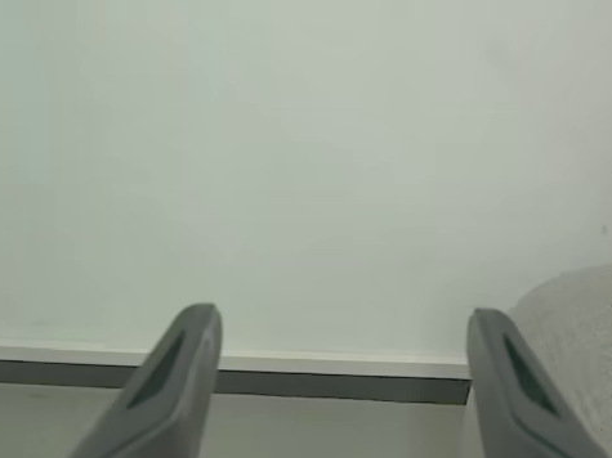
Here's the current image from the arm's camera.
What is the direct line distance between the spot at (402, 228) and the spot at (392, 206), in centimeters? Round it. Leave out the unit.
3
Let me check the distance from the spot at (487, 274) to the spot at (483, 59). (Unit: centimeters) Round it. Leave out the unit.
24
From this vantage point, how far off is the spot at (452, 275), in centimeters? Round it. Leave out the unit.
73
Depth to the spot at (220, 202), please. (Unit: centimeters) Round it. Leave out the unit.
73
